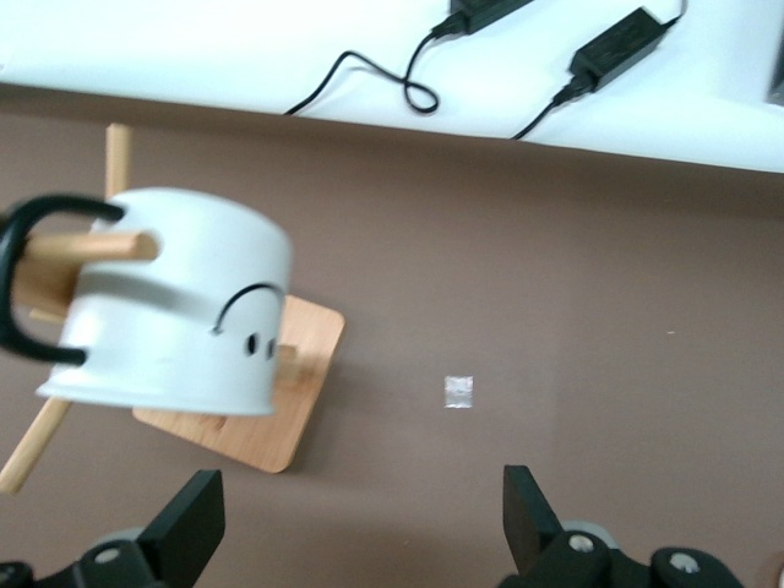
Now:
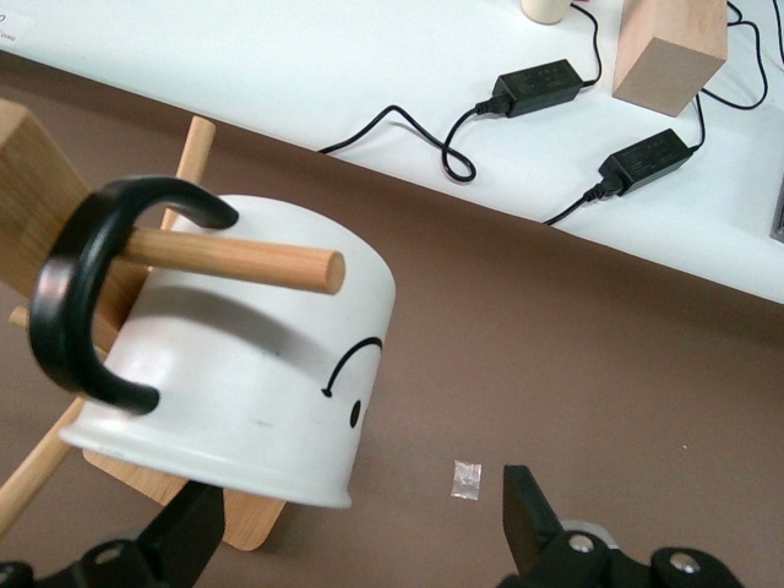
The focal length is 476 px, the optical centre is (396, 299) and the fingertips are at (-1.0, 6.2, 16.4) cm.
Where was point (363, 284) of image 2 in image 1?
[238, 243]
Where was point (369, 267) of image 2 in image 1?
[243, 228]
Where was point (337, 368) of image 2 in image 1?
[223, 311]
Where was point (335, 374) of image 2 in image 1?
[221, 316]
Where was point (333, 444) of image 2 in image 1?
[231, 369]
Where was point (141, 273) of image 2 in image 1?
[62, 267]
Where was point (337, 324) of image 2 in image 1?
[217, 278]
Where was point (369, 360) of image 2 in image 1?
[259, 302]
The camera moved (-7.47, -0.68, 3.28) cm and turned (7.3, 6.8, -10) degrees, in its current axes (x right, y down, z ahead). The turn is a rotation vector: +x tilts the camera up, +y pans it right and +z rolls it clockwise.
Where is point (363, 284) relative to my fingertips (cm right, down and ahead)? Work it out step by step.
In image 1: (238, 243)
Lens distortion: small
With the camera's turn undone = (238, 243) rotated by (-7.3, -6.8, 10) degrees = (182, 270)
Shift in x = 182 - 363 = -181 px
Pixels from centre = 182 - 396 = -214 px
Depth = (focal length * move right - pixels from centre * move ahead) / shift = (476 * (-7.47) - (-214) * 3.28) / (-181) = (-3555.72 - (-701.92)) / (-181) = -2853.8 / (-181) = 15.8 cm
Right of the camera = (x - centre x) * depth / focal length = (363 - 396) * 15.8 / 476 = -1.1 cm
Down from the camera = (y - centre y) * depth / focal length = (284 - 299) * 15.8 / 476 = -0.5 cm
Offset = (right, down, depth) - fingertips = (-1.1, -0.5, 15.8) - (-1.0, 6.2, 16.4) = (-0.1, -6.7, -0.6) cm
Between the fingers? no
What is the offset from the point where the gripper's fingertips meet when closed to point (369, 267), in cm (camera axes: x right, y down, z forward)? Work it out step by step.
In image 1: (243, 228)
Lens distortion: small
With the camera's turn undone = (243, 228) rotated by (-7.3, -6.8, 10) degrees = (191, 256)
Shift in x = 191 - 369 = -178 px
Pixels from centre = 191 - 396 = -205 px
Depth = (focal length * move right - pixels from centre * move ahead) / shift = (476 * (-7.47) - (-205) * 3.28) / (-178) = (-3555.72 - (-672.4)) / (-178) = -2883.32 / (-178) = 16.2 cm
Right of the camera = (x - centre x) * depth / focal length = (369 - 396) * 16.2 / 476 = -0.9 cm
Down from the camera = (y - centre y) * depth / focal length = (267 - 299) * 16.2 / 476 = -1.1 cm
Offset = (right, down, depth) - fingertips = (-0.9, -1.1, 16.2) - (-1.0, 6.2, 16.4) = (0.1, -7.3, -0.2) cm
Between the fingers? no
